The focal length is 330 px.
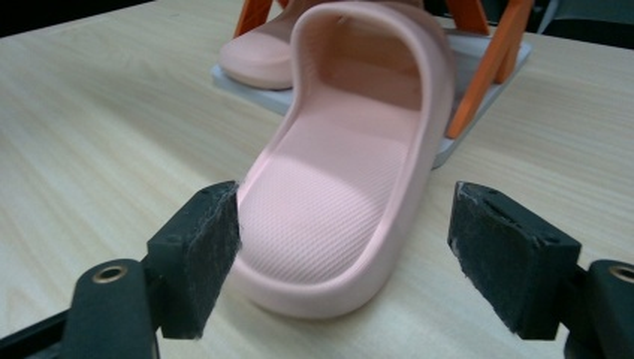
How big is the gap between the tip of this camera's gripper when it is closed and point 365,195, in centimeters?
4.7

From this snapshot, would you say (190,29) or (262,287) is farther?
(190,29)

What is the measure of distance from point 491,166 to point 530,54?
0.23 m

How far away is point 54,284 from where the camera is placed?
6.35 inches

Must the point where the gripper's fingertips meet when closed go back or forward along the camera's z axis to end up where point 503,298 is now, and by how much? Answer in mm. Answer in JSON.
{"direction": "back", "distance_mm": 39}

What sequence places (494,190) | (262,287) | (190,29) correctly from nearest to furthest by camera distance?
1. (494,190)
2. (262,287)
3. (190,29)

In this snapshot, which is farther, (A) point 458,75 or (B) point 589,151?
(A) point 458,75

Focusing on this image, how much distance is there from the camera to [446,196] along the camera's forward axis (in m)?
0.20

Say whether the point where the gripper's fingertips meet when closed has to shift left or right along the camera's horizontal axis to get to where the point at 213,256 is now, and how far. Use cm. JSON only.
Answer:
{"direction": "left", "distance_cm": 3.3}

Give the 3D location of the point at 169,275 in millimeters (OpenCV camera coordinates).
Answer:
(-29, 19, 65)

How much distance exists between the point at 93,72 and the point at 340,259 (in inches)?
14.38

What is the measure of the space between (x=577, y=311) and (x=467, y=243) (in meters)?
0.03

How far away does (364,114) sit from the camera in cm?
20.3

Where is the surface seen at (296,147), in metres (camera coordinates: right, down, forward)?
(-0.011, -0.018, 0.183)

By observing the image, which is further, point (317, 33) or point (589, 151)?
point (589, 151)

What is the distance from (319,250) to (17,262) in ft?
0.54

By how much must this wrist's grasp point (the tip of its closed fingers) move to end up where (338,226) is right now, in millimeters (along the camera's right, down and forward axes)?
(1, 15, 33)

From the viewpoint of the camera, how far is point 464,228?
0.09 meters

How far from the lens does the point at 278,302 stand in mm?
135

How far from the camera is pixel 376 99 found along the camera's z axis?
21.3 cm

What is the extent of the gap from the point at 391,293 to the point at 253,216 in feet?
0.24

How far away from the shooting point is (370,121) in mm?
198

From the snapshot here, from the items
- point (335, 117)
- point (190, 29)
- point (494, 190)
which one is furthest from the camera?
point (190, 29)

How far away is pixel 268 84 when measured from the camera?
10.91 inches

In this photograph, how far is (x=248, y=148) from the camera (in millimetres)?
241

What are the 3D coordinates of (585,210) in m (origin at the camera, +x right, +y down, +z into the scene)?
(0.157, 0.018, 0.189)

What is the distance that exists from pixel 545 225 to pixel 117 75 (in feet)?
1.30
